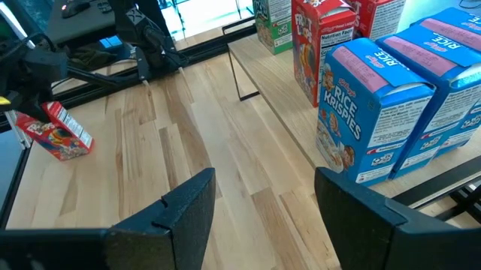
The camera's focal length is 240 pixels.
From the fingertips, the distance to the blue cereal box at (376, 94) comes to 3.8 inches.
From the fingertips, the distance to the green box at (266, 23) comes to 13.8 inches.
